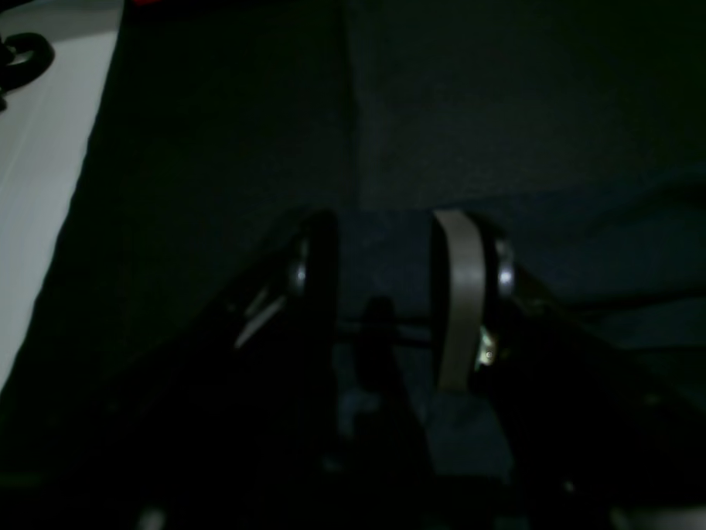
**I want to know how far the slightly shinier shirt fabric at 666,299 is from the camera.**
Approx. 21.9 cm.

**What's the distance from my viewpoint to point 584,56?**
Approx. 32.3 cm.

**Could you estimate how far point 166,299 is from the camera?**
Approx. 28.8 cm.

